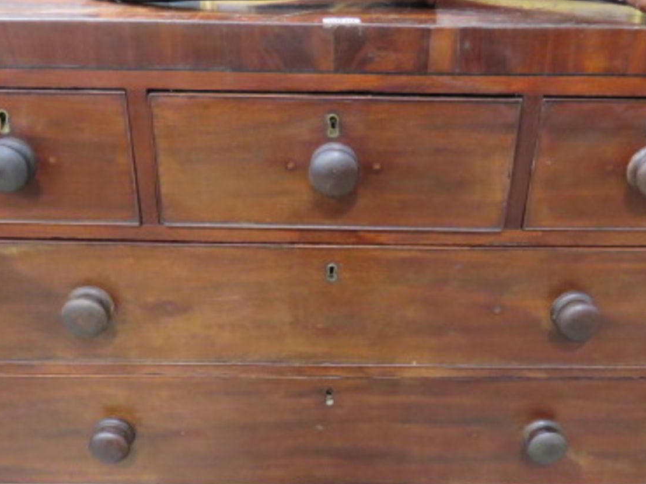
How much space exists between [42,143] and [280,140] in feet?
0.90

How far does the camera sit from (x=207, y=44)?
2.65 ft

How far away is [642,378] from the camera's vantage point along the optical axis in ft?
3.25

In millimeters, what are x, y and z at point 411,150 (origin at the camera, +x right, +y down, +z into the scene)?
(103, -106, 854)

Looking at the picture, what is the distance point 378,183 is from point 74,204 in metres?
0.37

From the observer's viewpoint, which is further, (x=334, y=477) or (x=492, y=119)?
(x=334, y=477)

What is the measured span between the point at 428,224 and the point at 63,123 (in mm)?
444

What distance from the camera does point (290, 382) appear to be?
1001 mm

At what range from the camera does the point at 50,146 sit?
858 millimetres

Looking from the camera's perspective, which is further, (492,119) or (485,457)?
(485,457)

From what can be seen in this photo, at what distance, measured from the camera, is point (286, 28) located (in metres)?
0.80

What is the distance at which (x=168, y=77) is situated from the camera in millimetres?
827

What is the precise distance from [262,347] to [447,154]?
35 cm

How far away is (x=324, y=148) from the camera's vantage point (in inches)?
33.0

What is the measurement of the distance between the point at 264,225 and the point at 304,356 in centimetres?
20

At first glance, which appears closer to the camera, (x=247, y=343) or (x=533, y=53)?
(x=533, y=53)

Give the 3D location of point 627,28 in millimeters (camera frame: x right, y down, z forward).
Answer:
(328, -228, 799)

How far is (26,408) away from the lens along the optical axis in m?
1.02

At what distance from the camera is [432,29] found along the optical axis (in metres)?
0.80

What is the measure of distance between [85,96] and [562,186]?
1.84 ft

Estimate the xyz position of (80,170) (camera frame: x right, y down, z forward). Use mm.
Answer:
(-286, -83, 870)
